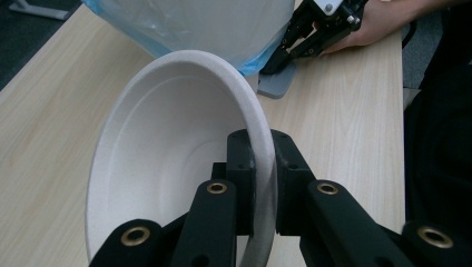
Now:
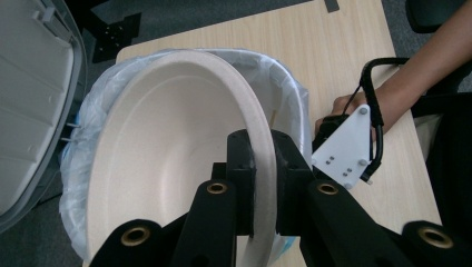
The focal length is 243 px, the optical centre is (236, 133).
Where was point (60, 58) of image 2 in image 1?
out of view
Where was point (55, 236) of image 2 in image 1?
out of view
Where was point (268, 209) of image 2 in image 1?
moved
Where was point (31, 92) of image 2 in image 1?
out of view
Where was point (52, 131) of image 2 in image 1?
out of view
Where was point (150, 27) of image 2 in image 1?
out of view
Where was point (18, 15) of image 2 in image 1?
out of view
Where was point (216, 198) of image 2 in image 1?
on the gripper
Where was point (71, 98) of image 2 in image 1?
out of view
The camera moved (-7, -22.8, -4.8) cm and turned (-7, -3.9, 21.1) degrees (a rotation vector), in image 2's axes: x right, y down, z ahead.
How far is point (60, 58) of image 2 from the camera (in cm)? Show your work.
In image 1: out of view, so can't triangulate
Estimated depth ≈ 21.0 cm
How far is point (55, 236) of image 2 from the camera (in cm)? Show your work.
In image 1: out of view, so can't triangulate
Estimated depth ≈ 130.2 cm
